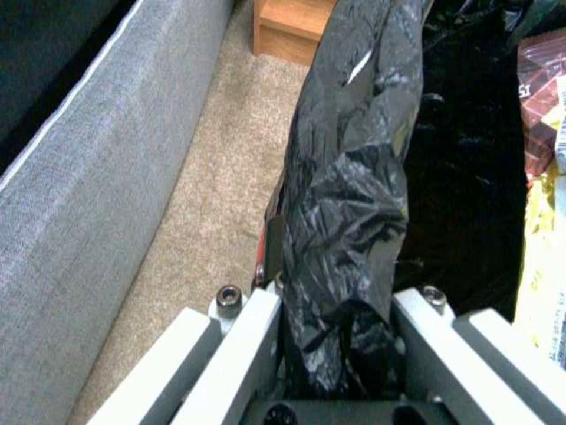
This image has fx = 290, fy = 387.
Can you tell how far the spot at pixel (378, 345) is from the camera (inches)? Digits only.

2.9

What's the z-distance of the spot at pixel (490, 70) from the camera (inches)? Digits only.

6.8

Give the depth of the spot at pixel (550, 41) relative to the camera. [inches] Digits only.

6.0

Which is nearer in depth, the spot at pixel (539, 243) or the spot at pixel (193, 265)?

spot at pixel (539, 243)

